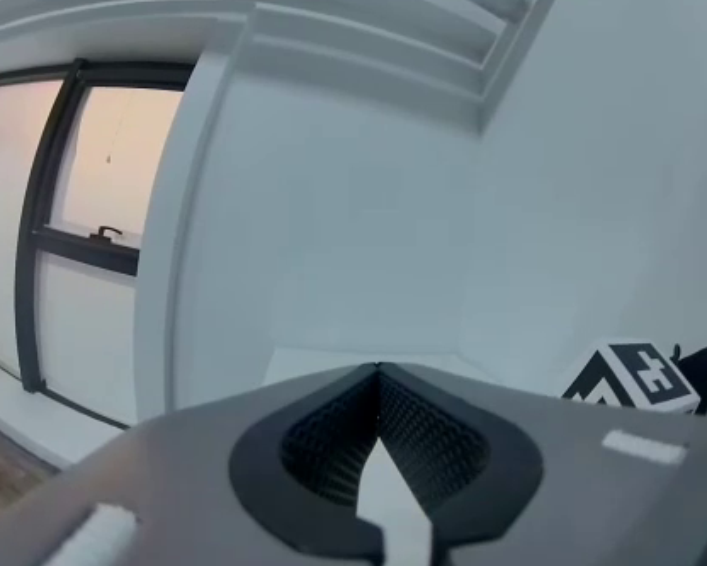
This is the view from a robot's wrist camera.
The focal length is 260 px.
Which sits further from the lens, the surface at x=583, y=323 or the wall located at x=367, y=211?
the wall located at x=367, y=211
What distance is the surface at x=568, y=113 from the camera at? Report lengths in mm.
445 mm
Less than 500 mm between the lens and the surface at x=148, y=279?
no
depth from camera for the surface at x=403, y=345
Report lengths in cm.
87.3 cm
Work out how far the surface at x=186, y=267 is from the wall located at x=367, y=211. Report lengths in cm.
59.6 cm
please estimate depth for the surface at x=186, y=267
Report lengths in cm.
73.0 cm
